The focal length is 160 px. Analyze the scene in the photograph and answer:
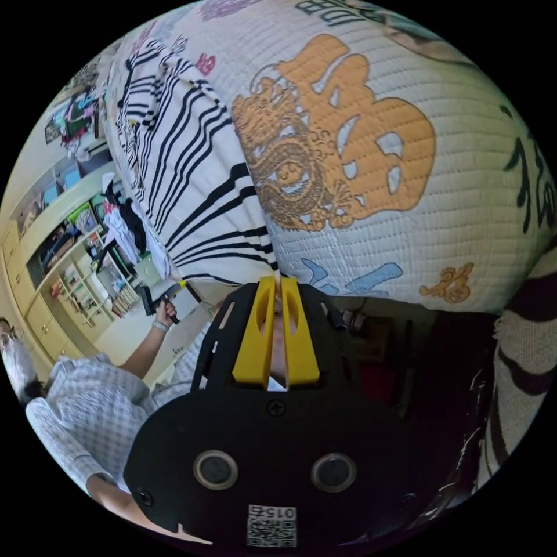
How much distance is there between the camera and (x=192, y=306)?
2807mm

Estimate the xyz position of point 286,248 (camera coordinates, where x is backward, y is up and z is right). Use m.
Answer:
(-0.172, 0.037, 0.006)

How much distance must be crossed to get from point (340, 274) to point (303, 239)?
0.05 meters

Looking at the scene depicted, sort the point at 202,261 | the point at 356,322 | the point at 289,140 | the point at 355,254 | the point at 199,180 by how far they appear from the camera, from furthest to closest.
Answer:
the point at 356,322, the point at 202,261, the point at 199,180, the point at 355,254, the point at 289,140

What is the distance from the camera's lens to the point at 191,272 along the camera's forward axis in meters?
0.42

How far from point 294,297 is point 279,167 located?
0.10 metres

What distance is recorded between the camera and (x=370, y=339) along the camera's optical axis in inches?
24.60

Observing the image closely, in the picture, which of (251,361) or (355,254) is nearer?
(251,361)

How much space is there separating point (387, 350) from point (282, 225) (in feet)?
2.28

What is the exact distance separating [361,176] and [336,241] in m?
0.06

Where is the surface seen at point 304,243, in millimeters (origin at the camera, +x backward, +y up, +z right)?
(-154, 38, 22)

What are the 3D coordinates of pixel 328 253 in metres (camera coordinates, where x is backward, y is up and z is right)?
(-0.146, 0.027, 0.043)

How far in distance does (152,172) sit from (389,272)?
1.382 feet

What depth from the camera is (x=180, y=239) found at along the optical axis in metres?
0.33

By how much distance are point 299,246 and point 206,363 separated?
0.13 meters

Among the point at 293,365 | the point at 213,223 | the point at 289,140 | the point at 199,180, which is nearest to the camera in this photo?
the point at 293,365

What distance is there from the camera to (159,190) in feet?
0.81

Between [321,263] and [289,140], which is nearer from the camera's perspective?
[289,140]

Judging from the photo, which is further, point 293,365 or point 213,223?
point 213,223

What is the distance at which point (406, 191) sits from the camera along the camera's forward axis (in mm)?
77

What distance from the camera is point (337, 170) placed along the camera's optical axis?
0.09m

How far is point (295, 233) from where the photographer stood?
0.499 ft

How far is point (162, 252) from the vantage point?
55.9 centimetres
